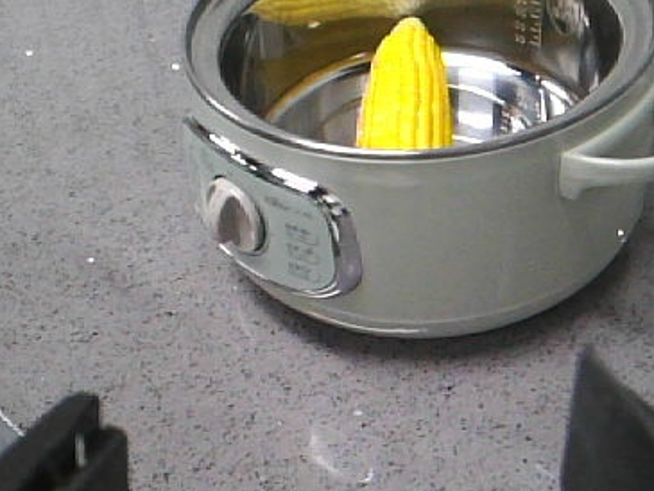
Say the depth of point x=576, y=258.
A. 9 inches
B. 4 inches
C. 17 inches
C

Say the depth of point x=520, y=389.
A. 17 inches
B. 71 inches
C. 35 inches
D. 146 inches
A

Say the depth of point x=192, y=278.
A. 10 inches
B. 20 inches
B

